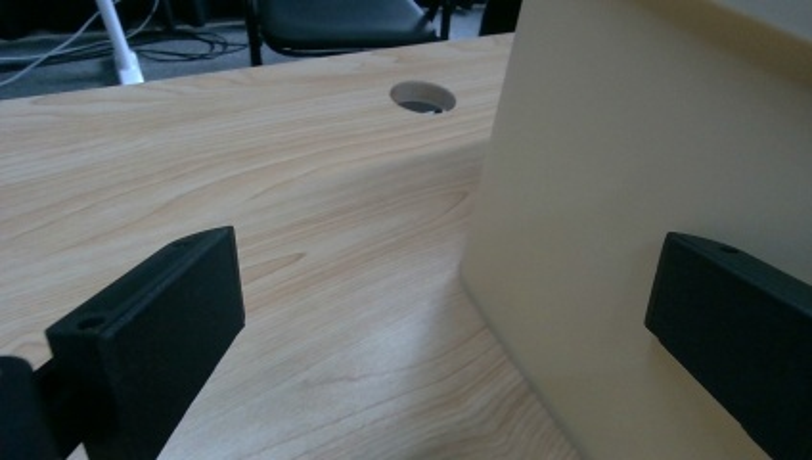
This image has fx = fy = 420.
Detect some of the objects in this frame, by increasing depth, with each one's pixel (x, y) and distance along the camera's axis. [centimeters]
1. beige box: [621, 125]; 10.6 cm
2. black cable: [217, 46]; 166.0 cm

